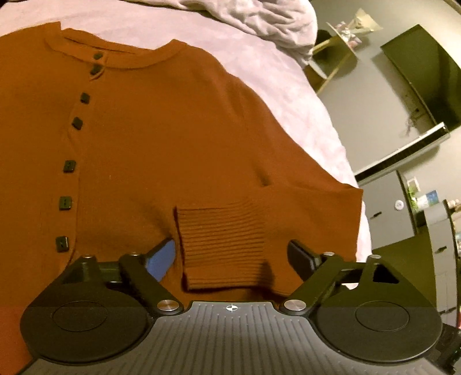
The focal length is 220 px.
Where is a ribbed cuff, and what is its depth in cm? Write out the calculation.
Pixel: (222, 239)
Endpoints: (220, 207), (225, 288)
Span in pixels = √((225 - 220)² + (288 - 207)²) = 81 px
Physical span ≈ 6.2 cm
Depth = focal length · physical span / span in pixels = 220 · 6.2 / 81 = 16.8 cm
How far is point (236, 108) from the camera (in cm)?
24.4
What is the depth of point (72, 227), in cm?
10.5
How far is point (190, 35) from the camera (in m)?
0.286
